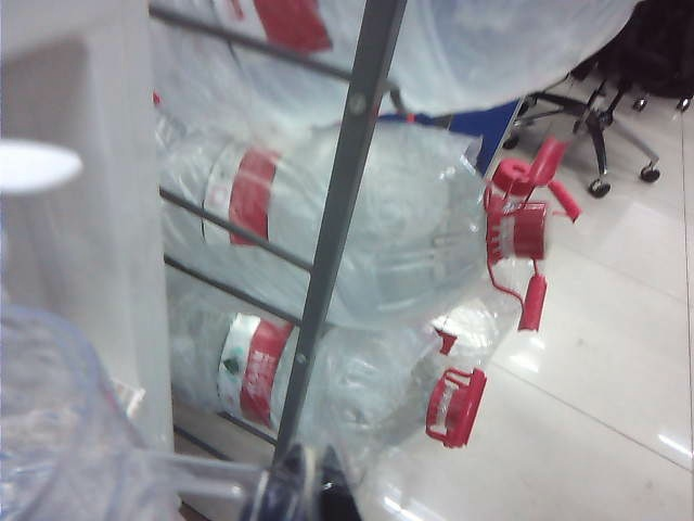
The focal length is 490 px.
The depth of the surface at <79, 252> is 23.7 cm.
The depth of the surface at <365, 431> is 67.9 cm.
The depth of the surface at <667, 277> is 149.2 cm.
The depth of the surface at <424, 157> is 50.3 cm.
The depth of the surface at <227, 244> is 55.5 cm.
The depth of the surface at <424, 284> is 50.2 cm.
